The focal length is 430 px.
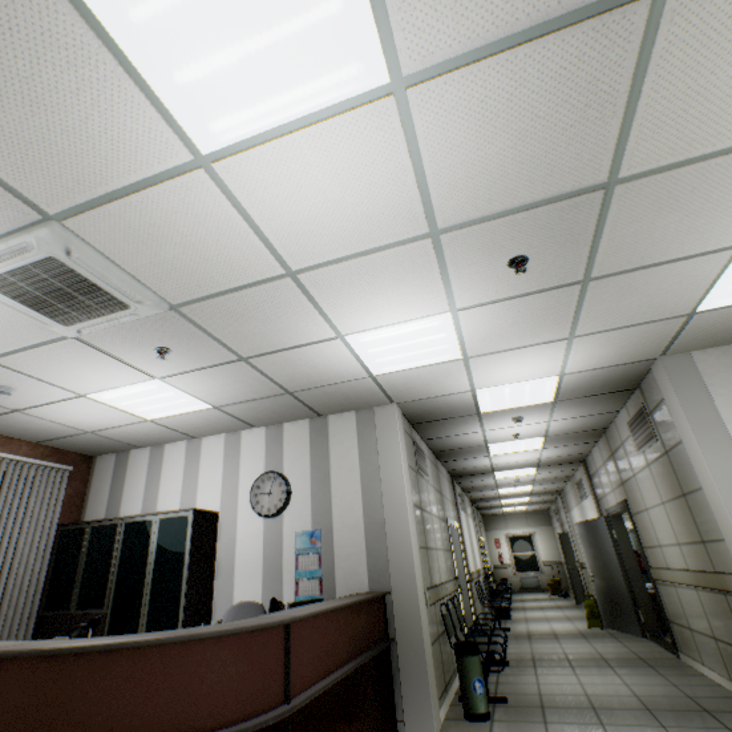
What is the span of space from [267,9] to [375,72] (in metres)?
0.48

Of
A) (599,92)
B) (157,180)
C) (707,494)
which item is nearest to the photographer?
(599,92)

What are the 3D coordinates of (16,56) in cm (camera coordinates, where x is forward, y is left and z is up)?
(153, 136, 120)

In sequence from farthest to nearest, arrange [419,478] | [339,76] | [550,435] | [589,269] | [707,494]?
[550,435], [419,478], [707,494], [589,269], [339,76]

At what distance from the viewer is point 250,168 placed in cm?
210

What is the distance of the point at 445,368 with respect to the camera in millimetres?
4643

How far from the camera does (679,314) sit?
13.0ft

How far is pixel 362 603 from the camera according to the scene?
4.02 metres

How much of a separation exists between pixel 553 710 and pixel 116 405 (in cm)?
578

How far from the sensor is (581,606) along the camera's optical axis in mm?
13464

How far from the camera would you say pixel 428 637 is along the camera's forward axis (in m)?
4.65

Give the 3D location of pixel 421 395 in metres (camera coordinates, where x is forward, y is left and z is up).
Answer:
(5.33, -0.67, -0.35)

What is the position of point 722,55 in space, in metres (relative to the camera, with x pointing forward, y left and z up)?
(1.85, -1.51, 1.33)

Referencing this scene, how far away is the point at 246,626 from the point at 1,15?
289 cm

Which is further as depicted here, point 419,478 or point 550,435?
point 550,435

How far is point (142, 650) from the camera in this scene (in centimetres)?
207

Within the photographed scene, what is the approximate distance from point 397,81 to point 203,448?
559cm

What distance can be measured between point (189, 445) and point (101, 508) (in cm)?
166

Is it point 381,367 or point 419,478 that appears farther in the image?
point 419,478

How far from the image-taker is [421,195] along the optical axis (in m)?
2.41

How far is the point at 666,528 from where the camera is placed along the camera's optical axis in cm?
590

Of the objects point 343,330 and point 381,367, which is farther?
point 381,367

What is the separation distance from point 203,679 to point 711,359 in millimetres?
5395
